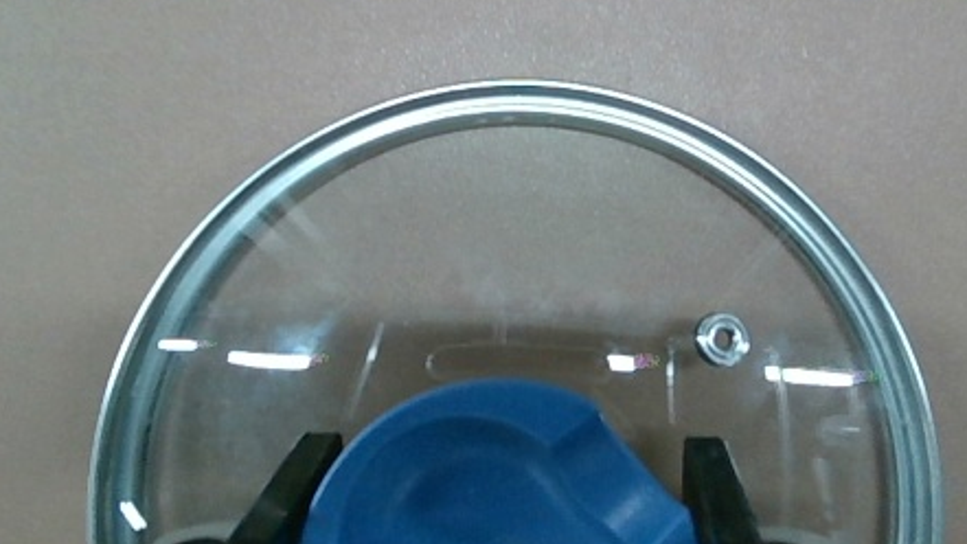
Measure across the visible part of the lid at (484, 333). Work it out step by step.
Physical size: about 16.2 cm
Opposite edges: (129, 330), (903, 338)
Size in pixels = sqrt((903 - 129)^2 + (338 - 330)^2) = 774 px
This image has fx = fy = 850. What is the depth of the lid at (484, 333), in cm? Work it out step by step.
Depth = focal length * physical size / size in pixels = 850 * 16.2 / 774 = 17.8 cm
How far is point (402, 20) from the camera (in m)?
0.186
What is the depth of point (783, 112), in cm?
18.5
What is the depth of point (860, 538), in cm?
17.8
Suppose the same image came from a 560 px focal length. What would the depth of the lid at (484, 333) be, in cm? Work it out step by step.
Depth = focal length * physical size / size in pixels = 560 * 16.2 / 774 = 11.7 cm
